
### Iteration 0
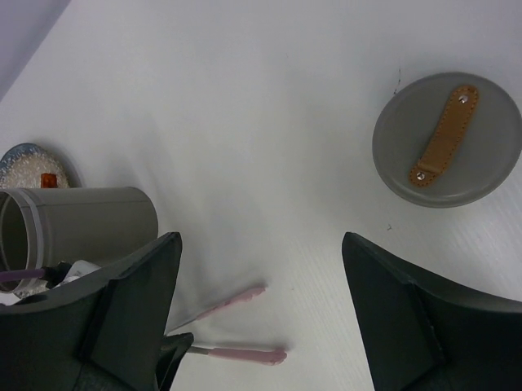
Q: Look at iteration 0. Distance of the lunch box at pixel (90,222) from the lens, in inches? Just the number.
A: 13.5
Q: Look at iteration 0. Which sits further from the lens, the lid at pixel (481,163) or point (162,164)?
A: point (162,164)

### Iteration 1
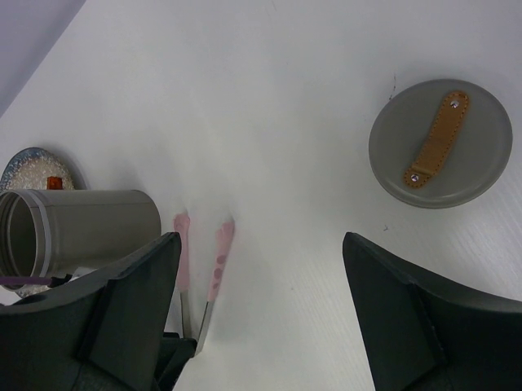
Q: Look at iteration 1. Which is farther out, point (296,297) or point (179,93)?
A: point (179,93)

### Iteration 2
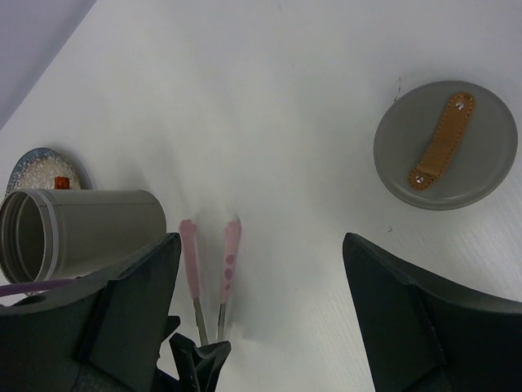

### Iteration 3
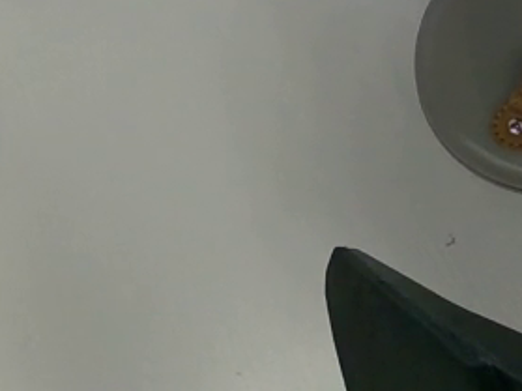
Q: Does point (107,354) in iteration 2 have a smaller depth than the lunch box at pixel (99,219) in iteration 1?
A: Yep
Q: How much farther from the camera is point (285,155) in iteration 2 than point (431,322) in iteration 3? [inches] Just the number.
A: 9.6
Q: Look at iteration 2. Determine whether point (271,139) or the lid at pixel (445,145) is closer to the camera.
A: lid at pixel (445,145)
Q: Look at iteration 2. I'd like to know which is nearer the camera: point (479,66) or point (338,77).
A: point (479,66)
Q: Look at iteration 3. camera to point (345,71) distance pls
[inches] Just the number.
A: 13.5
